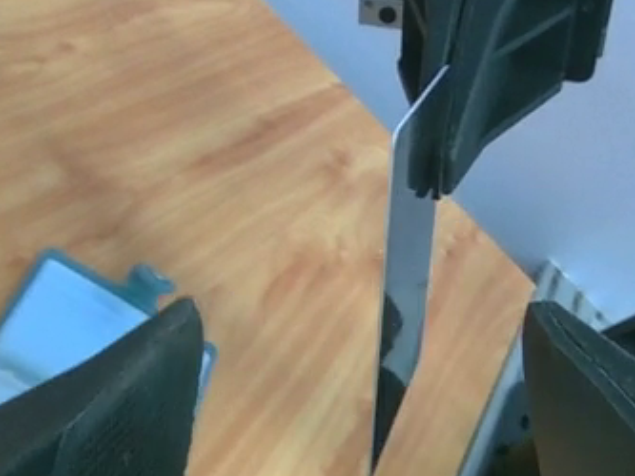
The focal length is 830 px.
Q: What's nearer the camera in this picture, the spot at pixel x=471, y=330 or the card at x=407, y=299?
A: the card at x=407, y=299
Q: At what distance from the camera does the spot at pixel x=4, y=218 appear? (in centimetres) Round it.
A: 42 cm
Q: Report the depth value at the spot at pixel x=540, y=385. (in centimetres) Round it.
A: 14 cm
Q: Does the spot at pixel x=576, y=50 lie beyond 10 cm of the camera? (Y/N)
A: Y
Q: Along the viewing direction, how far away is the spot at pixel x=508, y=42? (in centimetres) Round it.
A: 21 cm
